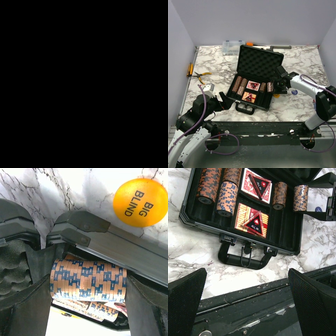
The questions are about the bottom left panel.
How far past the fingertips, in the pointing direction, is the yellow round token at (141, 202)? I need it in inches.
Close to 1.6 in.
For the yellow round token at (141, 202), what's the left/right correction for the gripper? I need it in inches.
Roughly 1.8 in to the right.
